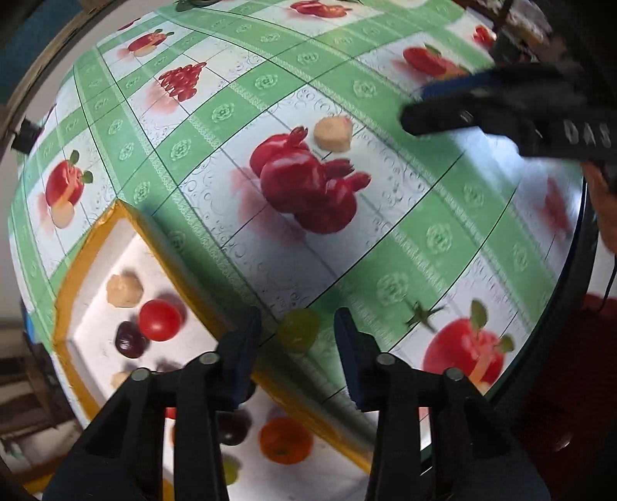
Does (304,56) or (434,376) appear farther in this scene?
(304,56)

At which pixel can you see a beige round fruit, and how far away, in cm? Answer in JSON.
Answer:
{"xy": [334, 133], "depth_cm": 14.1}

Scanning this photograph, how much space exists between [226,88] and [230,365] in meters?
0.224

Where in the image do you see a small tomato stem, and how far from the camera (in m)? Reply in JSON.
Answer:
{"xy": [422, 314], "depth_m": 0.136}

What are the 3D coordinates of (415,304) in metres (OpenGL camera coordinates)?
(0.077, -0.034, -0.138)

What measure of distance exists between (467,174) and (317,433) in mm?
201

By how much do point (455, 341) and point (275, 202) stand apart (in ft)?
0.524

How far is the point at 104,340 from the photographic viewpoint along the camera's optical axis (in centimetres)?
15.5

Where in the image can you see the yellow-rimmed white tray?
[68,293]

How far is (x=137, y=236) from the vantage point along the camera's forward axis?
6.50 inches

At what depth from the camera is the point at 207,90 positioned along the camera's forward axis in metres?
0.180

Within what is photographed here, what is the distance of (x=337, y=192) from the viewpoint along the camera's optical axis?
15.3 centimetres

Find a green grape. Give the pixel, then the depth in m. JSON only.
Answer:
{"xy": [299, 330], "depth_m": 0.126}

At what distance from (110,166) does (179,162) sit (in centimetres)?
10.4

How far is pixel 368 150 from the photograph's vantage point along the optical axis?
0.508 ft

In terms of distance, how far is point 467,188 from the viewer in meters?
0.142

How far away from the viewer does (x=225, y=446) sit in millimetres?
135

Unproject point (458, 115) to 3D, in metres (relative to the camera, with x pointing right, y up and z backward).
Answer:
(0.068, 0.058, -0.070)

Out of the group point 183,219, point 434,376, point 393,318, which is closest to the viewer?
point 434,376

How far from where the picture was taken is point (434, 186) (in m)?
0.146

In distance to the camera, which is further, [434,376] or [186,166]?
[186,166]
